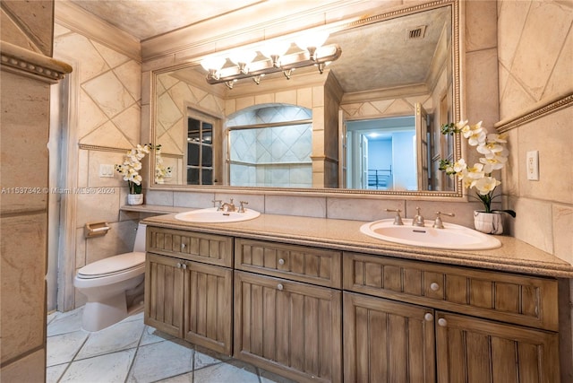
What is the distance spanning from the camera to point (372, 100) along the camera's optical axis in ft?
5.58

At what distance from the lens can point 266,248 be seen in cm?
135

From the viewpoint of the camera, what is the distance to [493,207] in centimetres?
141

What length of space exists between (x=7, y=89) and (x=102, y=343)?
2.00 m

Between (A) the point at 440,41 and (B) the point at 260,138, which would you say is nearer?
(A) the point at 440,41

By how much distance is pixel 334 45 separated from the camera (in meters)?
1.78

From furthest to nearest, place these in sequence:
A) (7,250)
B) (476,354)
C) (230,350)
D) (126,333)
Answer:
(126,333)
(230,350)
(476,354)
(7,250)

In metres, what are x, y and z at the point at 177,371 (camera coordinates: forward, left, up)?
(1.49, 0.64, -1.06)

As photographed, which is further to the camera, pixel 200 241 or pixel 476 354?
pixel 200 241

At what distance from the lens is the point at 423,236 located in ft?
4.51

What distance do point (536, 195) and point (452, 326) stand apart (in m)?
0.63

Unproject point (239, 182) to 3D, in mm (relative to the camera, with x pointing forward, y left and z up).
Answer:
(2172, 403, 77)

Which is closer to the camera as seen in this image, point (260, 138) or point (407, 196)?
point (407, 196)

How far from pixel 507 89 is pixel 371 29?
0.88 m

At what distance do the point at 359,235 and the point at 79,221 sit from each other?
7.49 feet

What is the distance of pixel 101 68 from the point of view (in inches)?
89.4

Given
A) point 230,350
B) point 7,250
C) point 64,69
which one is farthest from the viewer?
point 230,350

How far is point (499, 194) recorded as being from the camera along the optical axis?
139cm

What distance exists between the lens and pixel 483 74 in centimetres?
144

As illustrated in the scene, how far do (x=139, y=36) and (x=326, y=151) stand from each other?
222 centimetres

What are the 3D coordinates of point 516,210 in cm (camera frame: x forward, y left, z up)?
(123, -111, -9)

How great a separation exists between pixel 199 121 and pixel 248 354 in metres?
1.92

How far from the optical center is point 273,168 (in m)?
2.01
